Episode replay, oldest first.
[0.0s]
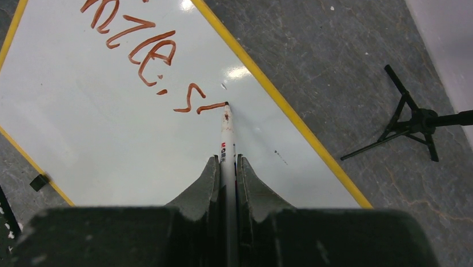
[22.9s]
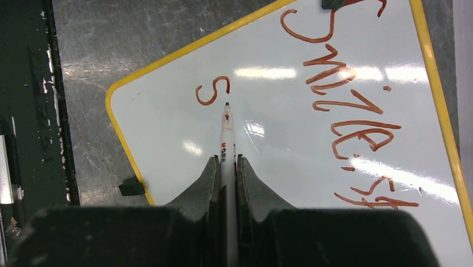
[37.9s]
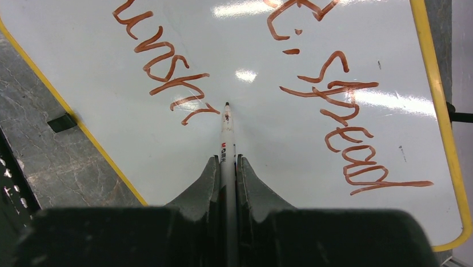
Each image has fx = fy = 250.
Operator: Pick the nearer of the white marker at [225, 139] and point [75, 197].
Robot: The white marker at [225, 139]
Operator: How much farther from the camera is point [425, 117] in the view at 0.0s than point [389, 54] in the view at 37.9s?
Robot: 20.4 cm
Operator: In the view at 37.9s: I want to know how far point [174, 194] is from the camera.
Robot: 25.1 cm
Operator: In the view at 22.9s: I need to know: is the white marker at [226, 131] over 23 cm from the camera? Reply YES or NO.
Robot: NO
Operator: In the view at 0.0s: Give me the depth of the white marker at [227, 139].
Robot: 15.3 cm
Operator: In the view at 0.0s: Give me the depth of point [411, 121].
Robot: 36.9 cm
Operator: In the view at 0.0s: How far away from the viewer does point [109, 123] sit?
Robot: 23.2 cm
